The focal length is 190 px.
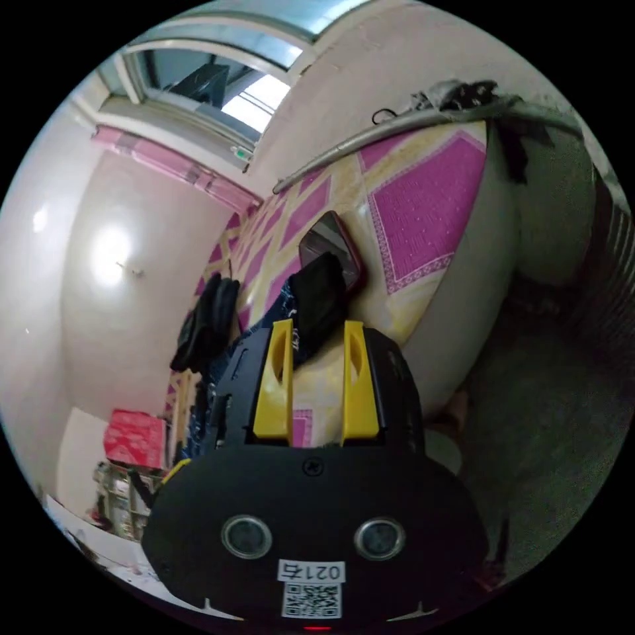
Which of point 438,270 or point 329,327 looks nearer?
point 438,270

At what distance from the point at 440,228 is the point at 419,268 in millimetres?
42

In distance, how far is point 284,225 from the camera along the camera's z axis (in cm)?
48.2

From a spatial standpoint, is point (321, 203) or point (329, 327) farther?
point (321, 203)

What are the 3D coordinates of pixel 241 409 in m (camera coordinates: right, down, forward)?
(-0.030, 0.034, 0.065)

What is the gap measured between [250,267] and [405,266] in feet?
1.97

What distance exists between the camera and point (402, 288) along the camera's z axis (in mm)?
140

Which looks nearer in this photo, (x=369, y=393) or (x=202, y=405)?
(x=369, y=393)

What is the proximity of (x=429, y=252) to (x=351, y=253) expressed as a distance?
7.9cm

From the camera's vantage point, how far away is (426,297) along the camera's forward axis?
0.394 ft

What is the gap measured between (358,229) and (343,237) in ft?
0.08

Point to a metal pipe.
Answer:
(397,125)

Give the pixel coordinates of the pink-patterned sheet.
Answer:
(423, 205)

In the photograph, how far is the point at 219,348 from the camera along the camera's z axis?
51.7cm

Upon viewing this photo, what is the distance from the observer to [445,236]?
0.390 ft

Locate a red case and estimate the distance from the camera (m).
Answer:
(331,241), 0.218 m

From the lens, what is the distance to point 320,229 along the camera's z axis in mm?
251

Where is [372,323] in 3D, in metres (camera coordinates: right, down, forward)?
(0.046, 0.000, 0.153)

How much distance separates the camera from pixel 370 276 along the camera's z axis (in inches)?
6.74

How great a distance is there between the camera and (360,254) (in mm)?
191
